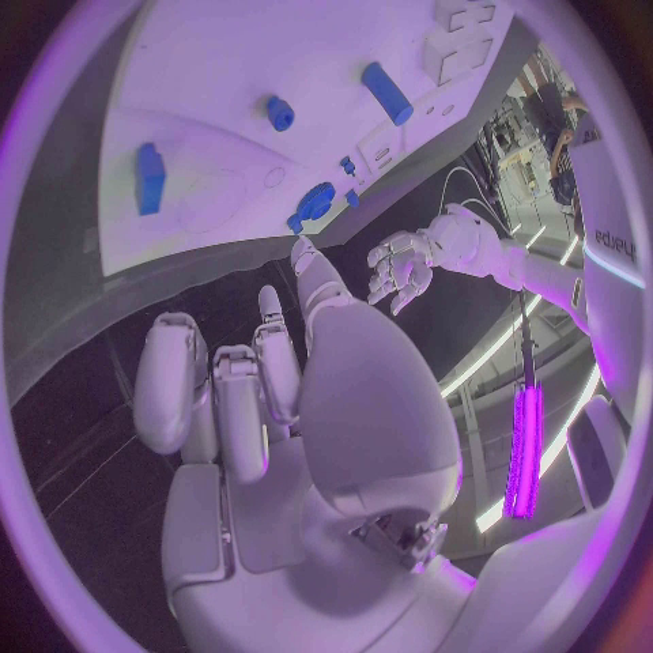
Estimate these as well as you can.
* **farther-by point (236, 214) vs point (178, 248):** 2.6 cm
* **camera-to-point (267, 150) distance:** 11.8 cm
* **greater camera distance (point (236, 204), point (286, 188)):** point (286, 188)
